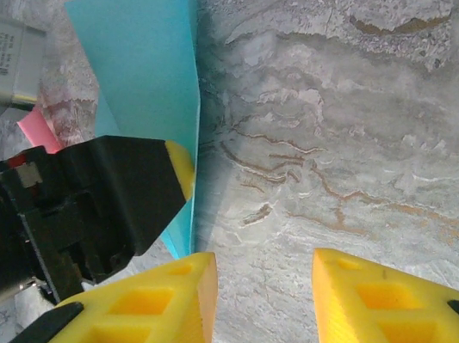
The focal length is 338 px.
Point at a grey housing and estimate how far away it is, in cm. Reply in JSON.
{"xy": [8, 62], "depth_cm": 15.2}
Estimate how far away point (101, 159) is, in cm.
15.5
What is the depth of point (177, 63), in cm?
22.9
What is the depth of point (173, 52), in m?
0.230
